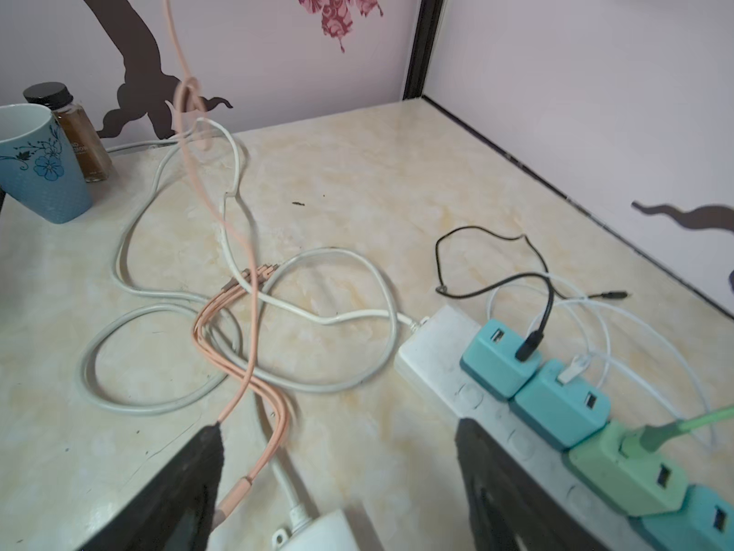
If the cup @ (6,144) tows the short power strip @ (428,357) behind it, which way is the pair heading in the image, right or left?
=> left
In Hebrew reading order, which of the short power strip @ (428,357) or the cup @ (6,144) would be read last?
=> the cup
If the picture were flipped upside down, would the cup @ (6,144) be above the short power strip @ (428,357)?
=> no
